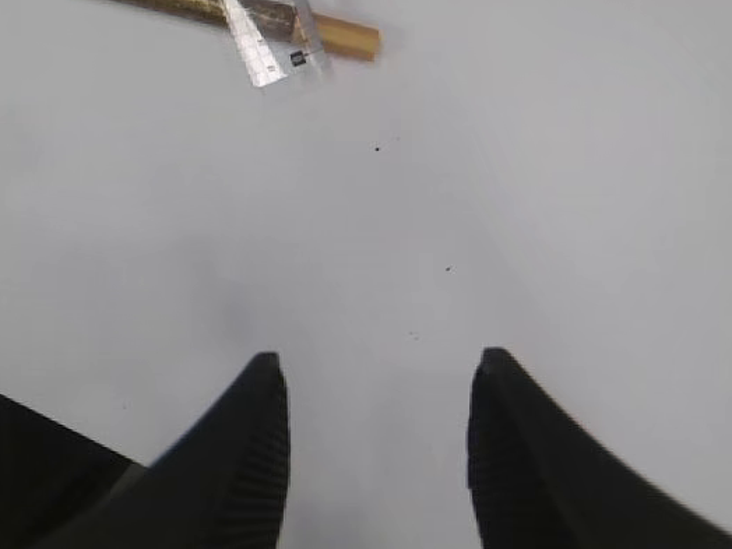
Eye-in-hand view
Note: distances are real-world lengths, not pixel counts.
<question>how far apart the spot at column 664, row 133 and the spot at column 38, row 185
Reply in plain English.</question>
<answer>Somewhere around 10.0 inches.</answer>
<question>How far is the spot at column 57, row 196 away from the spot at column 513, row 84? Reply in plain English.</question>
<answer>Around 7.4 inches, point to point.</answer>
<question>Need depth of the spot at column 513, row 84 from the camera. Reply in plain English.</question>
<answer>It's 10.8 inches away.</answer>
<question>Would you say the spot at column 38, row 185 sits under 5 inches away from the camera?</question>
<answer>no</answer>
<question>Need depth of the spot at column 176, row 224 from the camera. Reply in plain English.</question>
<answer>Roughly 11.1 inches.</answer>
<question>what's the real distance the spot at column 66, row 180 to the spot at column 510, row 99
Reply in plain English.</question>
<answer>Around 7.2 inches, point to point.</answer>
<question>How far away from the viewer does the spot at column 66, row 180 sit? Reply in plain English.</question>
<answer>Around 10.9 inches.</answer>
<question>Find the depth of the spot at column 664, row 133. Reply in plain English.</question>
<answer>The camera is 11.0 inches from the spot at column 664, row 133.</answer>
